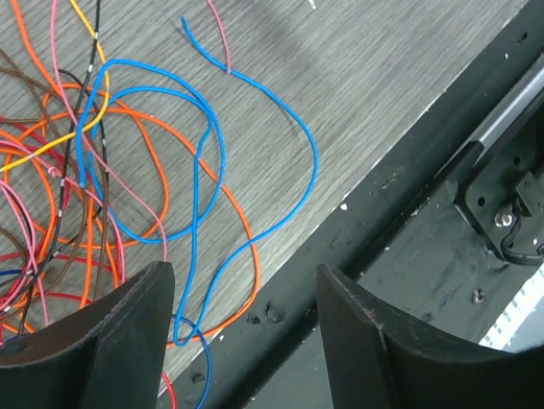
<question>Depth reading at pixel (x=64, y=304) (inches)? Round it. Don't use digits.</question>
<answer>Eight inches.</answer>
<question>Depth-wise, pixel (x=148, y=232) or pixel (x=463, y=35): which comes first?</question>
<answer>Pixel (x=148, y=232).</answer>
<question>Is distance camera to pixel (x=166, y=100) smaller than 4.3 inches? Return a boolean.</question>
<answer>False</answer>
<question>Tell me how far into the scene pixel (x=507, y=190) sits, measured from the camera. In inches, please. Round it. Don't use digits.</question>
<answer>Eleven inches.</answer>
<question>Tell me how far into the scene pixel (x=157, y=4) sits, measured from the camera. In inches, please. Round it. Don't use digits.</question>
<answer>Eight inches.</answer>
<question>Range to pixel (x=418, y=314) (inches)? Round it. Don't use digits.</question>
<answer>Eleven inches.</answer>
